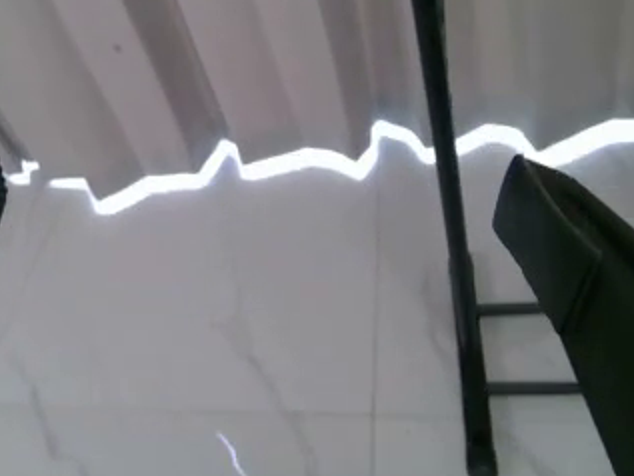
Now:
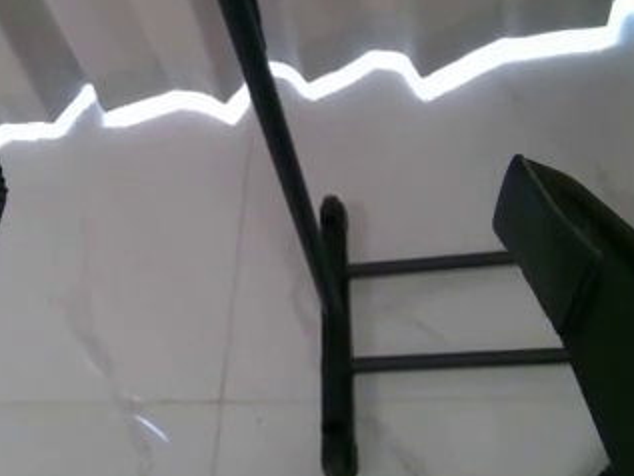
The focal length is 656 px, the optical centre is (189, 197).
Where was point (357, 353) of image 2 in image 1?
[490, 378]
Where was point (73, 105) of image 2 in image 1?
[211, 159]
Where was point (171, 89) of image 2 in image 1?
[303, 147]
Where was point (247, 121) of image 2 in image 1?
[373, 177]
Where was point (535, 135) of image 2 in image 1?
out of view
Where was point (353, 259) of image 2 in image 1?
[481, 300]
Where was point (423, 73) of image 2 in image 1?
[538, 146]
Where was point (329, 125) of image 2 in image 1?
hidden
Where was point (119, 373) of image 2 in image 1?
[279, 389]
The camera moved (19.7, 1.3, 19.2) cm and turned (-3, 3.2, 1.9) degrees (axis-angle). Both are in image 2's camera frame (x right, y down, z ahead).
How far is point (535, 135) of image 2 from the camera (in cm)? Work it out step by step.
In image 1: out of view, so can't triangulate
Depth ~ 95.9 cm
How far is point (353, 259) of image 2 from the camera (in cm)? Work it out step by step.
In image 1: (481, 300)
Lens distortion: small
Corrected for the turn = (481, 300) rotated by (3, -3.2, -1.9) degrees = (439, 254)
Parallax in x = 439 - 353 = 86 px
Pixels from centre = 439 - 189 = 250 px
Depth = (focal length * move right - pixels from centre * move ahead) / parallax = (656 * 19.7 - 250 * 19.2) / 86 = (12923.2 - 4800) / 86 = 8123.2 / 86 = 94.5 cm
